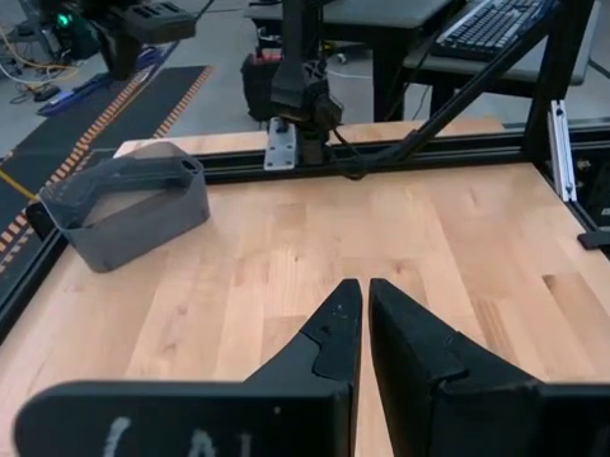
How long would a straight line from the point at <85, 356> to the point at <264, 163> be? Use centimeters.
39.1
how far is the point at <362, 178> from the point at <359, 215> in real life
Use centimeters.
9.7
Note to self: check how much farther the point at <264, 163> is from the camera than the point at <85, 356>. Use centimeters.
24.7
which one is more distant the point at <362, 178> or the point at <235, 255>
point at <362, 178>
